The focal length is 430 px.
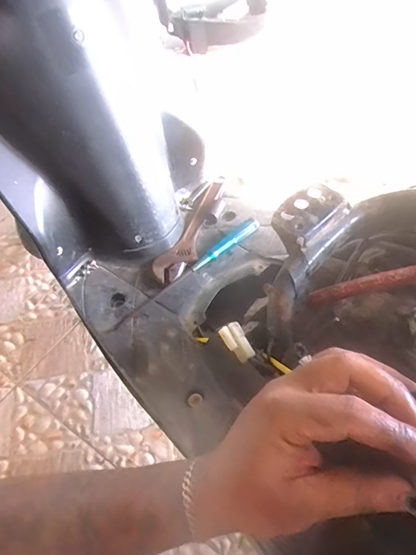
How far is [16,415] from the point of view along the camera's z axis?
839 millimetres

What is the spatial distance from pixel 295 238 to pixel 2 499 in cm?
30.9

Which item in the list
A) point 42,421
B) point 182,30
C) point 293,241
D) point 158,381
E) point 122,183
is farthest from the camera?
point 182,30

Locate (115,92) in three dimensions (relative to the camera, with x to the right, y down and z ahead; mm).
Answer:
(-129, -259, 601)

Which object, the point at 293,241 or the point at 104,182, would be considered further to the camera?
the point at 104,182

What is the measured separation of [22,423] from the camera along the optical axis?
82.1 cm

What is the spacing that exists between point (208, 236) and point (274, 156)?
367mm

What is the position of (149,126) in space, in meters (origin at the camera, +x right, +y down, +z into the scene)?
(-0.095, -0.245, 0.700)

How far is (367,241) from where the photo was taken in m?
0.435

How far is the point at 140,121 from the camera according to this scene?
674 mm

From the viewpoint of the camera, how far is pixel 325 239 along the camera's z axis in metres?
0.401

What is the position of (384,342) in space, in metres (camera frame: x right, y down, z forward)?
(0.162, 0.060, 0.395)

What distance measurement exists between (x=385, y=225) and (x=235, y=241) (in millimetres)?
330

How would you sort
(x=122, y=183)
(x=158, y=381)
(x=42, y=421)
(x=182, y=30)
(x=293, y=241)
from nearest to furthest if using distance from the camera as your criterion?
(x=293, y=241) < (x=158, y=381) < (x=122, y=183) < (x=42, y=421) < (x=182, y=30)

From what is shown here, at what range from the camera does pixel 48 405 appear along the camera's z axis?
33.20 inches

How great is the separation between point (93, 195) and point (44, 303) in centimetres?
39.8

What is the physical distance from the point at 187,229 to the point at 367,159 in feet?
2.113

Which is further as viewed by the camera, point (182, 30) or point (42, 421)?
point (182, 30)

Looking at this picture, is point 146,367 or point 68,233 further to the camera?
point 68,233

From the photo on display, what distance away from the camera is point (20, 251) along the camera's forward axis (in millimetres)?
1070

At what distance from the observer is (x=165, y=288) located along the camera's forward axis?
0.703m

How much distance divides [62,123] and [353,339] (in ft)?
1.551

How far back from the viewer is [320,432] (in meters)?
0.217
